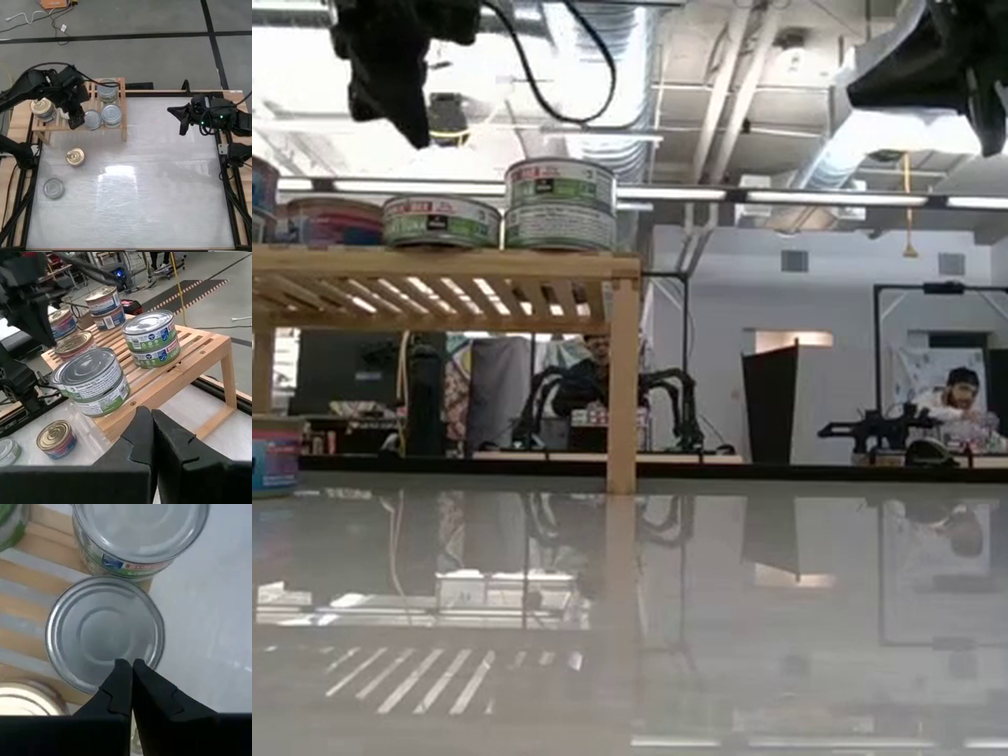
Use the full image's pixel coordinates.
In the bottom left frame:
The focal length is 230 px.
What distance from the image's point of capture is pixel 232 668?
40.2 centimetres

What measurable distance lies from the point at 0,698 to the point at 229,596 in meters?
0.389

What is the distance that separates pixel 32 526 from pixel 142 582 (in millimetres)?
105

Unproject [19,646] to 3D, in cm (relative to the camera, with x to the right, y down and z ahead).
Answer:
(-8.8, 1.4, 18.1)

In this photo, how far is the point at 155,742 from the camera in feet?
0.222

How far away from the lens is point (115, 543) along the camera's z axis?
135 millimetres

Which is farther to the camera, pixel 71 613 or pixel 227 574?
pixel 227 574

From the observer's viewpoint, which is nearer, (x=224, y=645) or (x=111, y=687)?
(x=111, y=687)

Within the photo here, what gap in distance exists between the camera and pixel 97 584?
0.132 metres

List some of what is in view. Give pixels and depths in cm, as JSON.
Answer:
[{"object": "lone silver-topped tin", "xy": [105, 633], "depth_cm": 13.1}]

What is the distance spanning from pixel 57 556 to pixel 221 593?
1.020 ft

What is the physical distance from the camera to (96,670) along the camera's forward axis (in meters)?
0.126

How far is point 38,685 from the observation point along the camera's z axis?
0.173m

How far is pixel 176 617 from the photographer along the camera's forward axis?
0.389 m

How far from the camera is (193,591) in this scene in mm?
397

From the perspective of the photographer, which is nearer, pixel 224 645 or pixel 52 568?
pixel 52 568

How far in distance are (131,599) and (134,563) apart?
0.074ft

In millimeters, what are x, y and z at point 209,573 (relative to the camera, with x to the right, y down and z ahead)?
(144, -98, 405)
